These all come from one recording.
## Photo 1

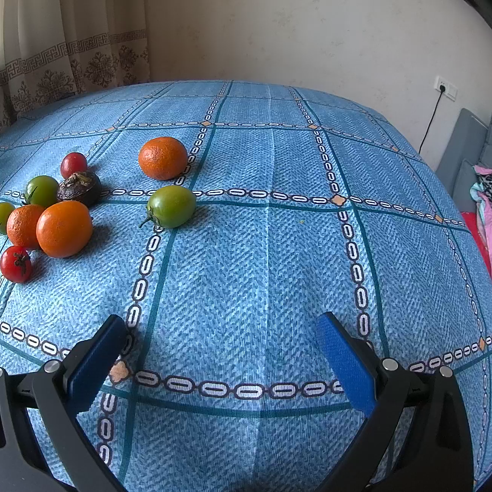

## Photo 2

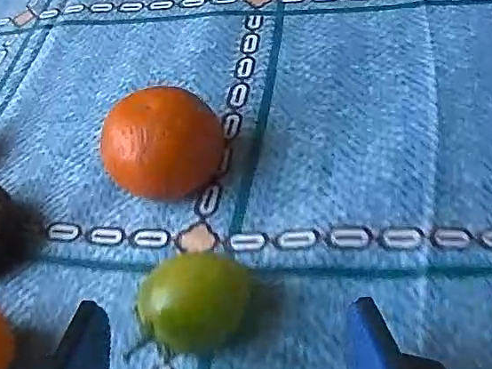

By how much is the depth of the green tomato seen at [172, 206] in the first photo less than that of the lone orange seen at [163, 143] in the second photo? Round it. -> 0.03 meters.
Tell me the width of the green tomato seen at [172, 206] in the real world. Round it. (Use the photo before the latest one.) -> 0.03 meters.
